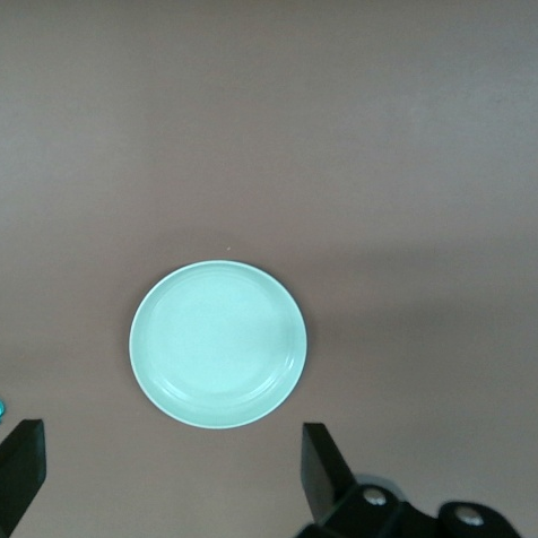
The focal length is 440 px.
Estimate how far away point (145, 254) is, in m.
0.49
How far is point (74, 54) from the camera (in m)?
0.45
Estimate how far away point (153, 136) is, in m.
0.47
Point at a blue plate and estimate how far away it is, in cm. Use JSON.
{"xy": [217, 345], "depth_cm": 50.9}
